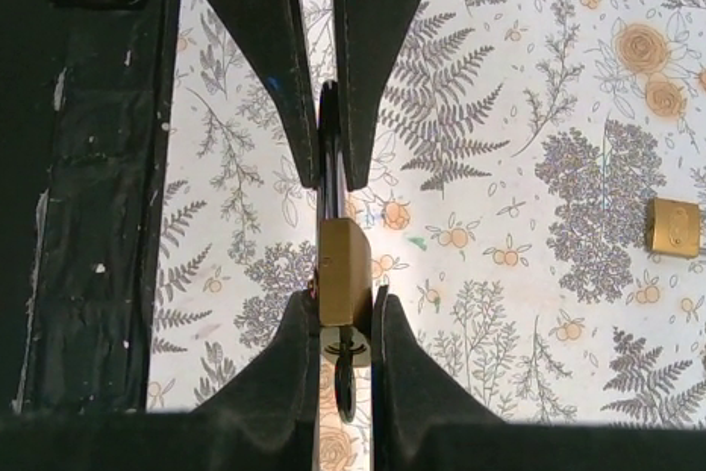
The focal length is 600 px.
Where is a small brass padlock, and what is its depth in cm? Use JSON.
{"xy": [674, 232], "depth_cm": 38.9}
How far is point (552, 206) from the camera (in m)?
0.401
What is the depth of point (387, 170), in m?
0.403
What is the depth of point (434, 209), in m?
0.398
